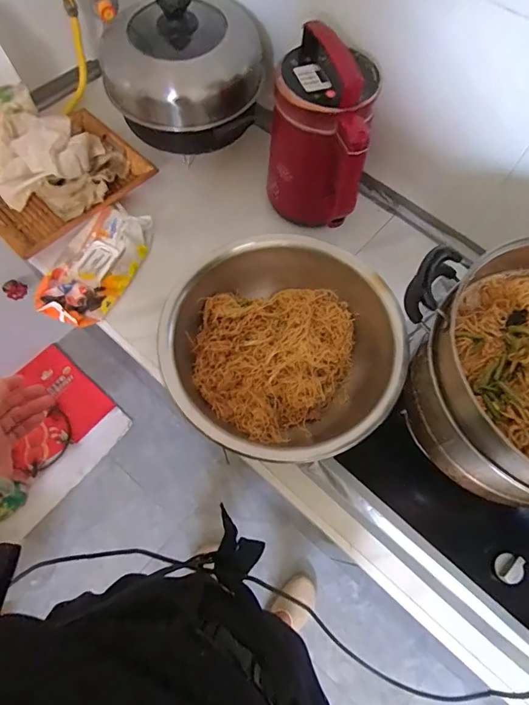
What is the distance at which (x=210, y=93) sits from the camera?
0.761 m

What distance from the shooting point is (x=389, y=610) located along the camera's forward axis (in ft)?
4.255

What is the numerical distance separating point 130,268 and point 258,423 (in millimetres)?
398

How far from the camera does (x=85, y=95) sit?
1007 mm

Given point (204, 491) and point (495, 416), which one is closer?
point (495, 416)

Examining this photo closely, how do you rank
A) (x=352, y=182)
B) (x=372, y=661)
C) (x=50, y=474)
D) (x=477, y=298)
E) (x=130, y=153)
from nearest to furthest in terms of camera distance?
1. (x=477, y=298)
2. (x=352, y=182)
3. (x=130, y=153)
4. (x=372, y=661)
5. (x=50, y=474)

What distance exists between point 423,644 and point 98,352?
4.772 feet

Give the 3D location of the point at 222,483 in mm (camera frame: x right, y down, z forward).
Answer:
(-144, 452, 1474)

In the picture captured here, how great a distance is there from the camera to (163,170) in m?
0.924

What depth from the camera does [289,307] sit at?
0.746m

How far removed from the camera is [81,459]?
1458 millimetres

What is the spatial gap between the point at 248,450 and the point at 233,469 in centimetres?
94.2

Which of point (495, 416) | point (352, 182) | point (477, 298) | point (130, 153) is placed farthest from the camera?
point (130, 153)

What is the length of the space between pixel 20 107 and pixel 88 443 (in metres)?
1.018

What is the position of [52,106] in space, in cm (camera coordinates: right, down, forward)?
(-51.9, -60.2, 104.5)

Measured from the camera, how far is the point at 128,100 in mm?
780

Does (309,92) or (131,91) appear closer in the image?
(309,92)

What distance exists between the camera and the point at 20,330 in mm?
1485

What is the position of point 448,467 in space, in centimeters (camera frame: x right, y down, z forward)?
(24.4, 15.3, 56.7)

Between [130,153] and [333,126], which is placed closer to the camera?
[333,126]

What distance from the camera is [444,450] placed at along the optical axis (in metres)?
0.551

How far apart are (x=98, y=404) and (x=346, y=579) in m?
1.065

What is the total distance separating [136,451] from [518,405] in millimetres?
1295
